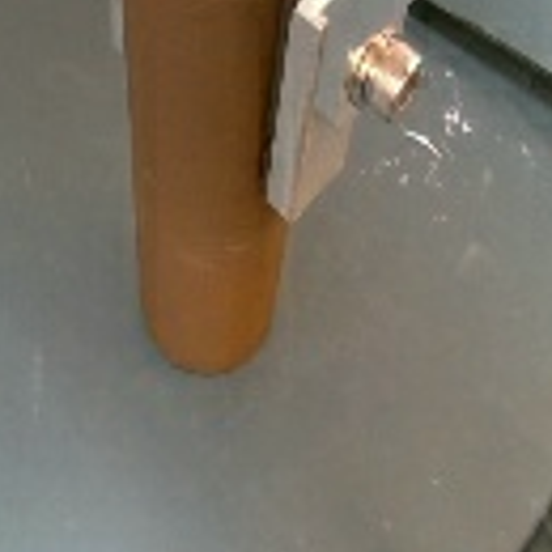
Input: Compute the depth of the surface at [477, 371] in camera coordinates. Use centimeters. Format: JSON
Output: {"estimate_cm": 20.0}
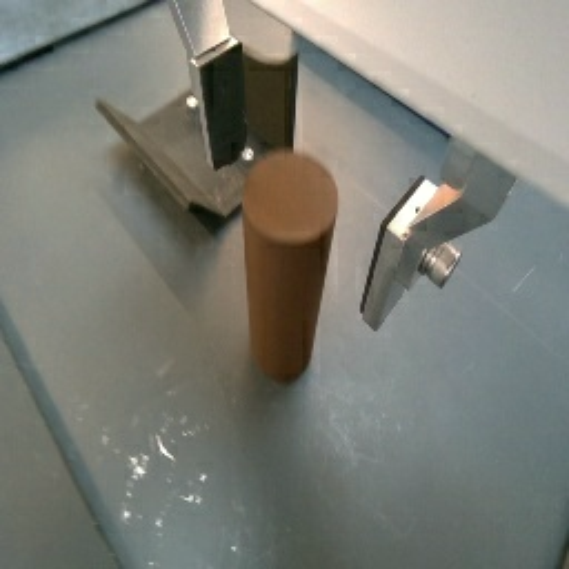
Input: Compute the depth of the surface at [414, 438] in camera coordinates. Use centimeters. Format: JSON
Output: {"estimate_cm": 20.1}
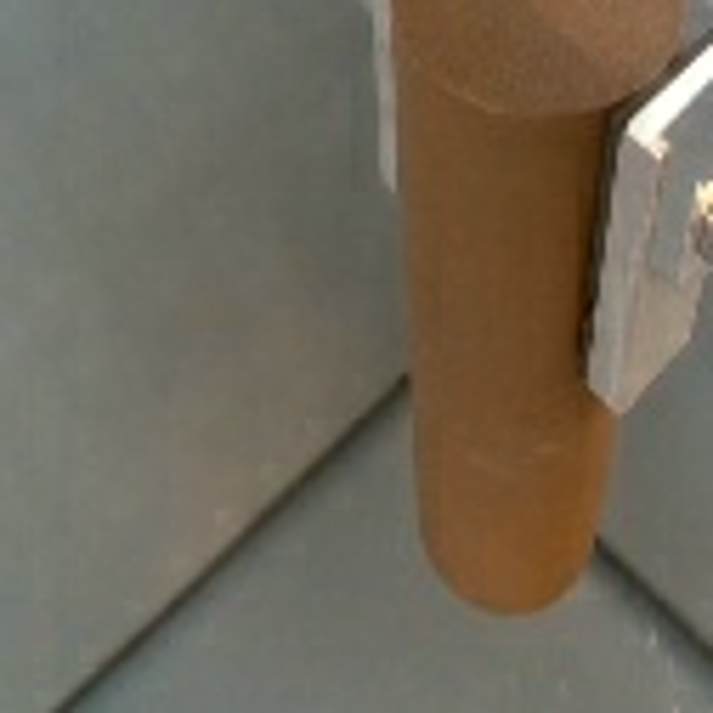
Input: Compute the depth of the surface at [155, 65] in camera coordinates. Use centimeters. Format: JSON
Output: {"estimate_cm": 34.5}
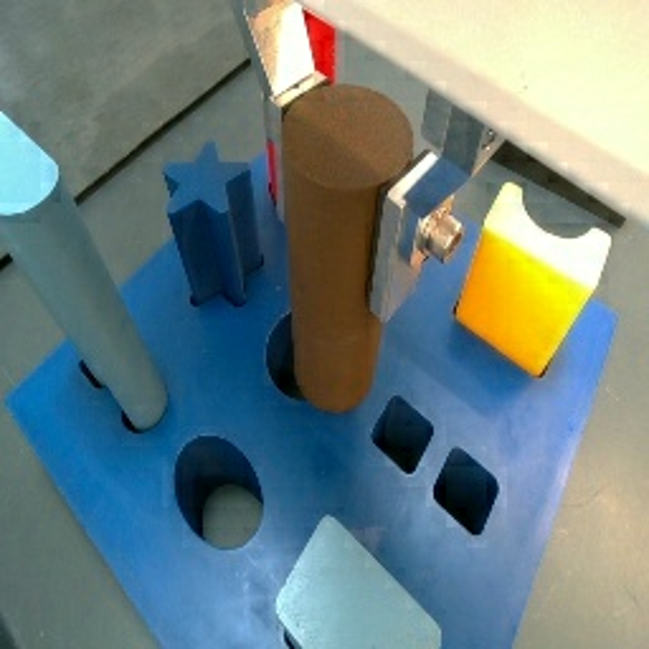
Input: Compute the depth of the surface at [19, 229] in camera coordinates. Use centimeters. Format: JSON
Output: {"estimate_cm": 11.1}
